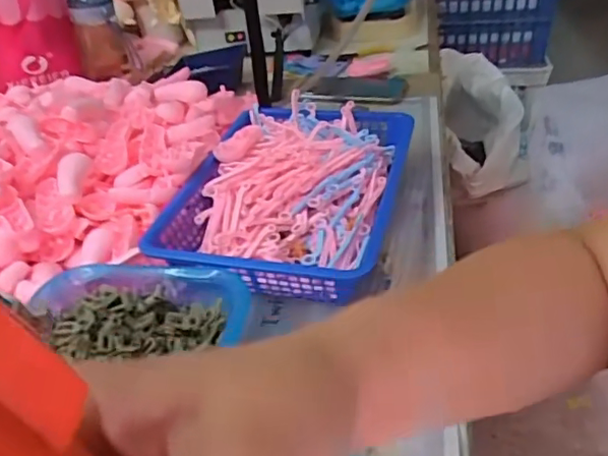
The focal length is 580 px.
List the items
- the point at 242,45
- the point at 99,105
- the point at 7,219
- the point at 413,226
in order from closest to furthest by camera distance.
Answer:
the point at 7,219
the point at 413,226
the point at 99,105
the point at 242,45

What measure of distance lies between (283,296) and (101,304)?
6.13 inches

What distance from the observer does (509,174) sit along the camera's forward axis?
119.2 centimetres

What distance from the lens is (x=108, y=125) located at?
64.5cm

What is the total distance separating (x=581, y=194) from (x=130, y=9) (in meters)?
1.038

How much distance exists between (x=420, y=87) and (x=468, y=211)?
47.1 cm

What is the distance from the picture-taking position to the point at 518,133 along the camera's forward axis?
3.992 ft

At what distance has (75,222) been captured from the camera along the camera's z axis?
556 mm

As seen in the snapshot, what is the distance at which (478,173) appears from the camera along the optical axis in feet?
3.663

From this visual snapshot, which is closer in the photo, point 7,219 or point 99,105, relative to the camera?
point 7,219

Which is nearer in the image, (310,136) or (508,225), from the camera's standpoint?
(310,136)

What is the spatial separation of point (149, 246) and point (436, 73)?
0.596m

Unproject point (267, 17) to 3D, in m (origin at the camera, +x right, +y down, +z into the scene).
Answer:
(-0.056, -0.328, 0.900)

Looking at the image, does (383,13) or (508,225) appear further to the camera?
(508,225)

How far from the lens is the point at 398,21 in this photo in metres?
1.011

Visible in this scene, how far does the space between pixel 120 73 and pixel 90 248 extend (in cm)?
48.9

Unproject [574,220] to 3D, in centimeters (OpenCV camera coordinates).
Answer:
(63.9, -1.8, 135.6)

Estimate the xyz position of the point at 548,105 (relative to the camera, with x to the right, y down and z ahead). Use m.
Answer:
(0.472, -0.236, 1.109)

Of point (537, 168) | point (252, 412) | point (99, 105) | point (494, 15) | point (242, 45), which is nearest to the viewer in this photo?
point (252, 412)

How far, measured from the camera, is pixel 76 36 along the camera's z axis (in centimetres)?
87.6

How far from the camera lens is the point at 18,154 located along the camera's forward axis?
57.4 cm

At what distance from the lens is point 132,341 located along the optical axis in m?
0.451

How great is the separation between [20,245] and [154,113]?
0.722 feet
